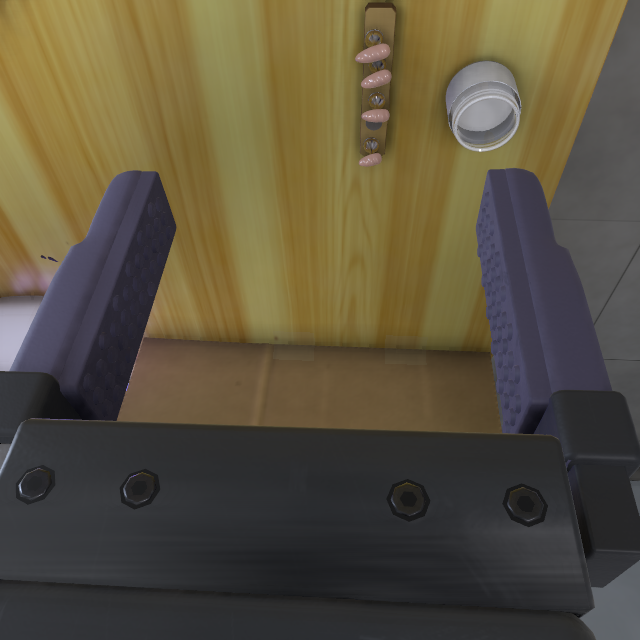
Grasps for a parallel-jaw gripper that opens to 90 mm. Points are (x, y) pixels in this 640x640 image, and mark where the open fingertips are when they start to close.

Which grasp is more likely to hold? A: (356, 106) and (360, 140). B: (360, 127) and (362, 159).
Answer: B

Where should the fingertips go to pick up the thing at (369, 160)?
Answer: [[367, 167], [373, 115]]

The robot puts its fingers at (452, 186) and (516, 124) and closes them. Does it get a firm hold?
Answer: No

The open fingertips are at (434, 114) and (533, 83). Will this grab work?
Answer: Yes

